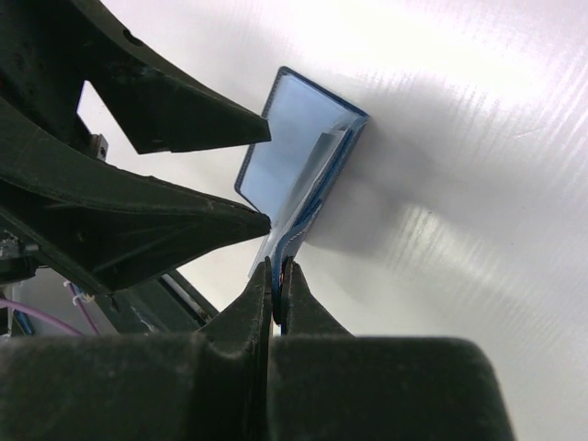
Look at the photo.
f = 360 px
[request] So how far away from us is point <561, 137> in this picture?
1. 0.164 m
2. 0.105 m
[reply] 1. 0.164 m
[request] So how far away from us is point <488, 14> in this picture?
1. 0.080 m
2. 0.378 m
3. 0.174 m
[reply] 3. 0.174 m
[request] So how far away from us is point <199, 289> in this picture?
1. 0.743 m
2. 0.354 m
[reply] 2. 0.354 m
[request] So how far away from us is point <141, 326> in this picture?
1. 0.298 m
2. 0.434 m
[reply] 2. 0.434 m
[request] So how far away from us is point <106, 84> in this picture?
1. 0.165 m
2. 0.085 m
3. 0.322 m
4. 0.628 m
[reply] 1. 0.165 m
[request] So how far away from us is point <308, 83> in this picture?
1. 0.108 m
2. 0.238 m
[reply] 2. 0.238 m
